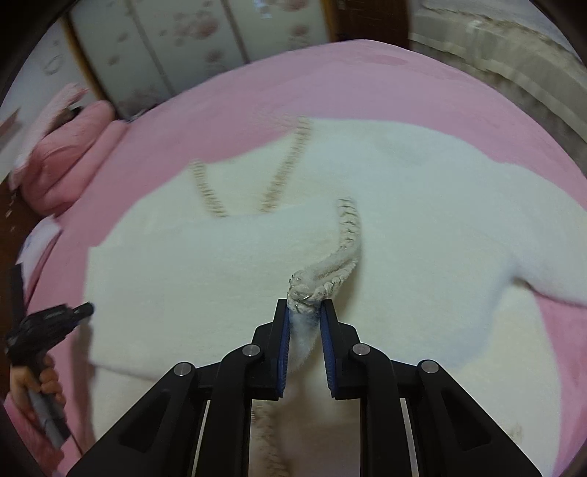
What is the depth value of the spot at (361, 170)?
12.4 inches
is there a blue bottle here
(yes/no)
no
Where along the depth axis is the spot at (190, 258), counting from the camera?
11.4 inches
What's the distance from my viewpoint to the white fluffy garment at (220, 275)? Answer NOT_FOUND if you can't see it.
10.4 inches
